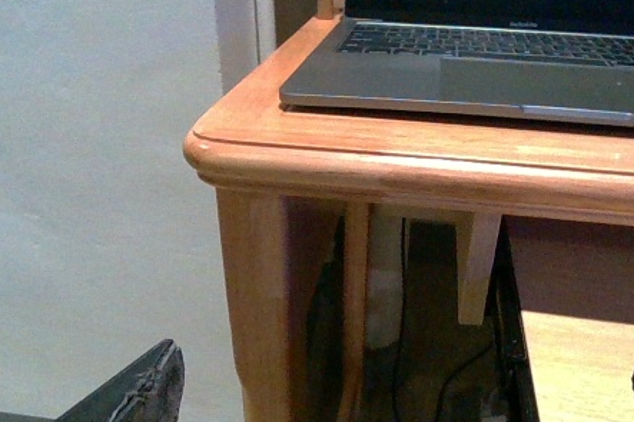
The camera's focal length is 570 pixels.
left or right of the jaws: the open laptop @ x=544, y=39
=> right
How much further along its pointing direction must the tool tip go to reach the level of the open laptop @ x=544, y=39 (m)? Round it.
=> 0.40
